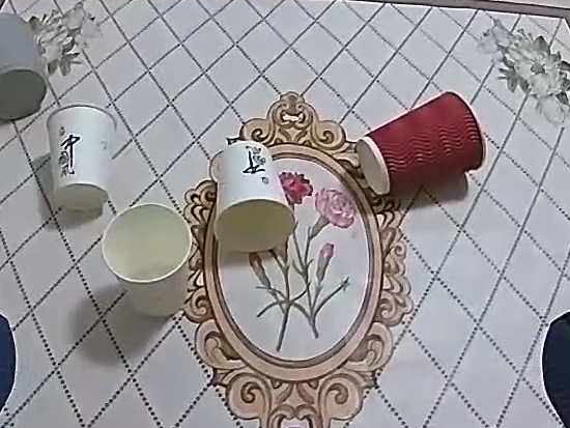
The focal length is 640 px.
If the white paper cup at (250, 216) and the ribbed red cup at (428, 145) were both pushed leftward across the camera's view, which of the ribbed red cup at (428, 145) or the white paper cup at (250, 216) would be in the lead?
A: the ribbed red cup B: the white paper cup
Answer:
B
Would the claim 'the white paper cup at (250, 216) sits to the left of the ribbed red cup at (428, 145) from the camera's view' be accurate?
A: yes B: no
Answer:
A
